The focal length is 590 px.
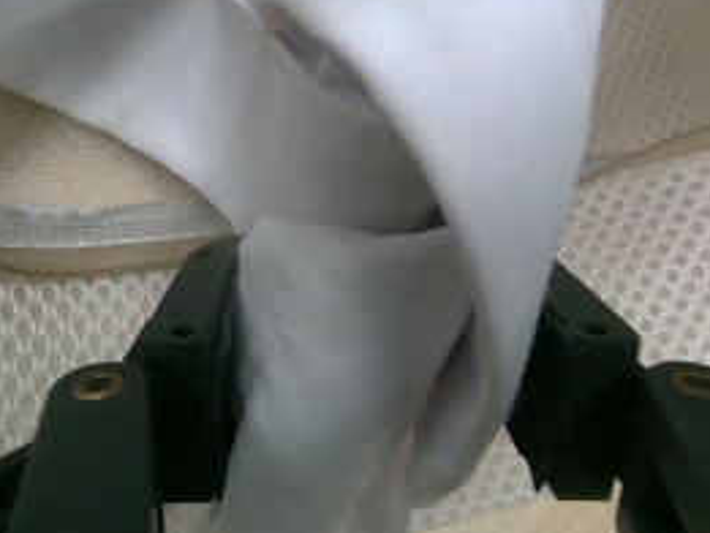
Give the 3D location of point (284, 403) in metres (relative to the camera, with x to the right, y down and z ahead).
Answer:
(-0.009, 0.017, 0.073)

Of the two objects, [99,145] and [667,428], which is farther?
[99,145]

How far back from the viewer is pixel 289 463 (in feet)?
0.237

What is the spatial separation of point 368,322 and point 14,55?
75mm

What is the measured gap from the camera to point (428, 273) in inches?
2.90

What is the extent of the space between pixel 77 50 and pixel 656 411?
10.0cm

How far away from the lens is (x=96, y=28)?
95 millimetres

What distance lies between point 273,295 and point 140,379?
22 mm

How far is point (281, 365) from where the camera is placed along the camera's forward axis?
0.075 metres

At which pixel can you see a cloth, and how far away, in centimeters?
(371,371), 7.3 centimeters

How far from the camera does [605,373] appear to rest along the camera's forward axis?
71 millimetres

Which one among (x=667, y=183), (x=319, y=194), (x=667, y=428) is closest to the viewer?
(x=667, y=428)

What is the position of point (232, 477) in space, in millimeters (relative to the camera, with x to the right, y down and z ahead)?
(-16, 27, 75)

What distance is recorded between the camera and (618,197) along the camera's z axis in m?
0.138

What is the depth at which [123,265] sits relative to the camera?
0.120 meters

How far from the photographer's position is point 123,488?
1.97 inches

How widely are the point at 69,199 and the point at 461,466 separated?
3.59 inches

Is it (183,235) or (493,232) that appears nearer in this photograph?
(493,232)
